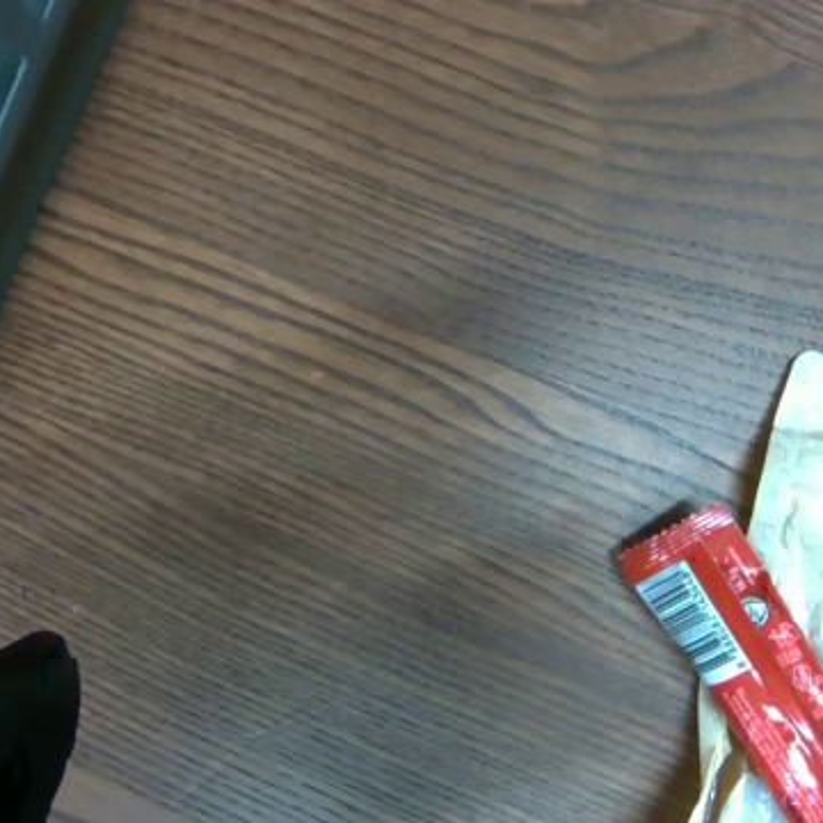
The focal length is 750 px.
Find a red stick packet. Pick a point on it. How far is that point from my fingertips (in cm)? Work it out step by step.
Where the fingertips would meet: at (452, 677), depth ≈ 9.5 cm
Red stick packet: at (693, 570), depth ≈ 20.6 cm
Ahead = object depth - fingertip depth = 20.6 - 9.5 = 11.1 cm
Right of the fingertips ≈ 6.6 cm
Down from the fingertips ≈ 1.0 cm
Total distance = √(ahead² + right² + down²) = √(11.1² + 6.6² + 1.0²) = 13.0 cm
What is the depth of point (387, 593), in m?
0.221
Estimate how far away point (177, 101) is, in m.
0.232
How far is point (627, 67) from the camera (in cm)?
22.9
